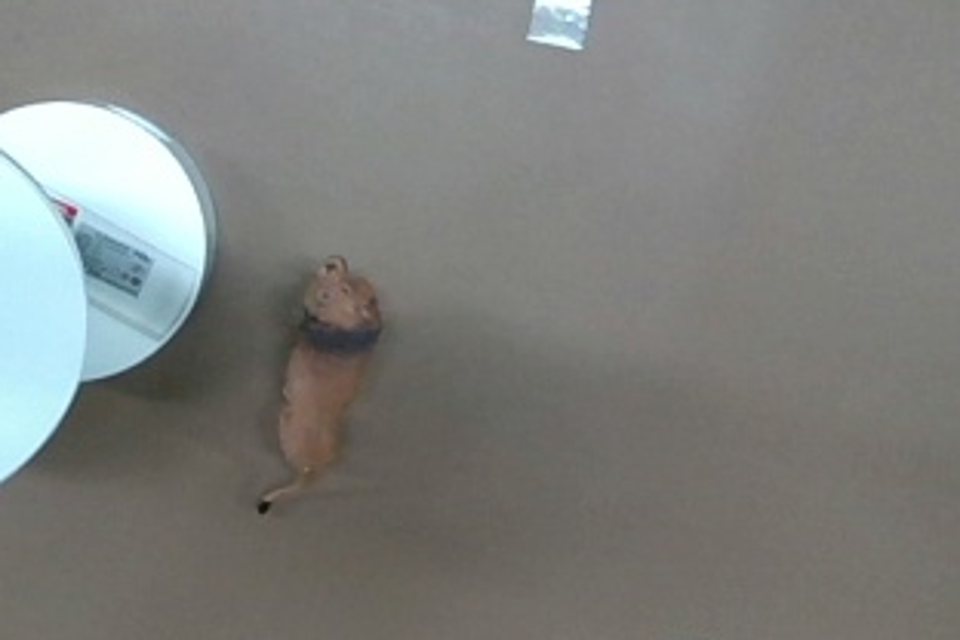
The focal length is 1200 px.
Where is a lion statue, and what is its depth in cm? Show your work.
Position in the image: (330, 386)
Endpoints: (297, 493), (352, 272)
Span in the image = sqrt((352 - 297)**2 + (493 - 272)**2) = 228 px
Real span ~ 10.4 cm
Depth = focal length * real span / span in the image = 1200 * 10.4 / 228 = 54.7 cm
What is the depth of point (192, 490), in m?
0.538
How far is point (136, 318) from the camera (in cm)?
50.2
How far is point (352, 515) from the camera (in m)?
0.542
